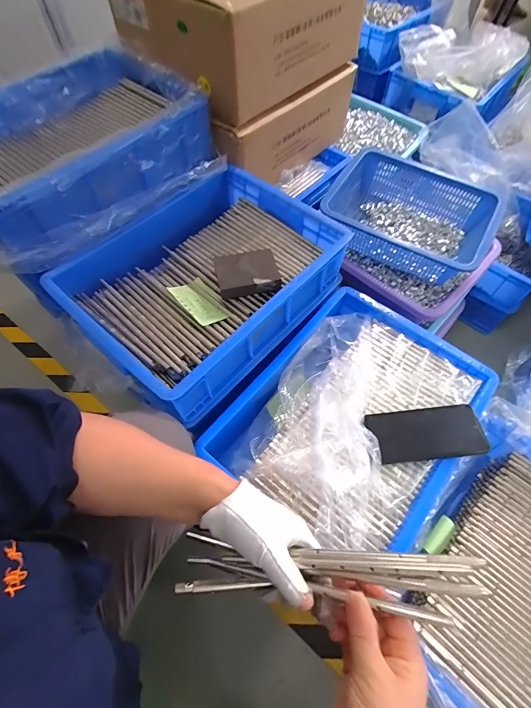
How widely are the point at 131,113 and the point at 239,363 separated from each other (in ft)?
1.73

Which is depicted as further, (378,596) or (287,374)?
(287,374)

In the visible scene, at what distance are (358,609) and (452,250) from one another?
67.3 cm

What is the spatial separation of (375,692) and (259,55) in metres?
0.78

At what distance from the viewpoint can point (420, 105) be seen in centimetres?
108.4

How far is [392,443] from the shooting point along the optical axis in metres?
0.50

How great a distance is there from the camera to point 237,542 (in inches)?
11.82

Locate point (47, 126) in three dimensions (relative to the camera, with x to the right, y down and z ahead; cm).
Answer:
(-37.8, -39.3, 60.6)

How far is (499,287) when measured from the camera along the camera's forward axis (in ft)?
2.87

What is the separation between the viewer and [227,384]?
1.808 ft

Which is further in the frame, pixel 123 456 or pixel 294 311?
pixel 294 311

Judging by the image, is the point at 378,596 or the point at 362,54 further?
the point at 362,54

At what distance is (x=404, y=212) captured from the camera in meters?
0.76

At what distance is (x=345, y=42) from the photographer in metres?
0.71

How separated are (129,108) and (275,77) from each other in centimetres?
27.1

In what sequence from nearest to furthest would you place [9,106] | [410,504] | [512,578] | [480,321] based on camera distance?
[410,504]
[512,578]
[9,106]
[480,321]

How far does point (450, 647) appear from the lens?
49.6cm

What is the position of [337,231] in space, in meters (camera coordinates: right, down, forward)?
(0.121, -0.206, 0.589)

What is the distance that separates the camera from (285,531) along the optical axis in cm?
31.2

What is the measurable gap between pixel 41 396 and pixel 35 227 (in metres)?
0.30

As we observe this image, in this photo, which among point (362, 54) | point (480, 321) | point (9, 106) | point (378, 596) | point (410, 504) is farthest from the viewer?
point (362, 54)

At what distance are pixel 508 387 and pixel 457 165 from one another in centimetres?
61.4

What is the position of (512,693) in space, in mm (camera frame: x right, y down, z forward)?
(330, 454, 467)
